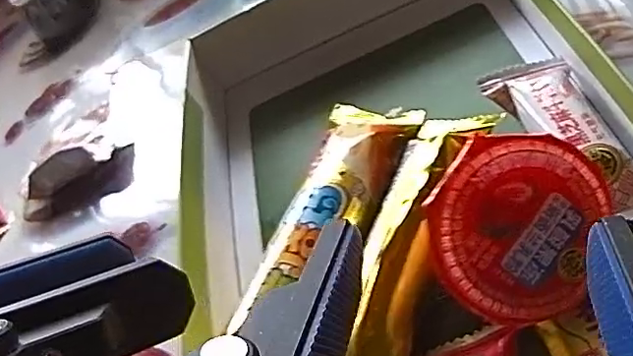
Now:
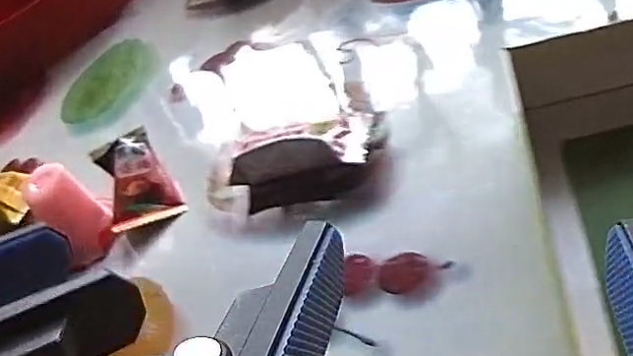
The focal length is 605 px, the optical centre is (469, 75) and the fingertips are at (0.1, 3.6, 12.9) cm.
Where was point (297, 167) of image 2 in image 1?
[74, 173]
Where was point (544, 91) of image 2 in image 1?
[235, 70]
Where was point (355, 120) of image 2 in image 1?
[106, 125]
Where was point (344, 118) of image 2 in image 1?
[102, 126]
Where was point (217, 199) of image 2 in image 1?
[28, 213]
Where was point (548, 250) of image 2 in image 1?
[229, 199]
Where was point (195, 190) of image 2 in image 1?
[15, 210]
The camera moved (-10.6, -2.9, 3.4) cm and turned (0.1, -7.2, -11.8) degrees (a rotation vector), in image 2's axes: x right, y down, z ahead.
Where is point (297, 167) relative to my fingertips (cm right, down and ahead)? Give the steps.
Same point in image 1: (74, 173)
Lens distortion: too large to triangulate
Depth by eye ≈ 26.0 cm
Right of the camera ≈ -7.7 cm
Down from the camera ≈ 4.1 cm
Offset = (right, down, depth) - fingertips = (-7.7, 4.1, 26.0) - (0.1, 3.6, 12.9) = (-7.8, 0.5, 13.1) cm
Would closing now pinch that exact spot? no
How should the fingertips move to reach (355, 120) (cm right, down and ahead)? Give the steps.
Same point in image 1: (106, 125)
Lens distortion: too large to triangulate
Depth by eye ≈ 27.1 cm
Right of the camera = (x - centre x) * depth / focal length = (355 - 469) * 27.1 / 605 = -5.1 cm
Down from the camera = (y - centre y) * depth / focal length = (120 - 75) * 27.1 / 605 = 2.0 cm
Offset = (right, down, depth) - fingertips = (-5.1, 2.0, 27.1) - (0.1, 3.6, 12.9) = (-5.2, -1.6, 14.2) cm
Would closing now pinch that exact spot? no
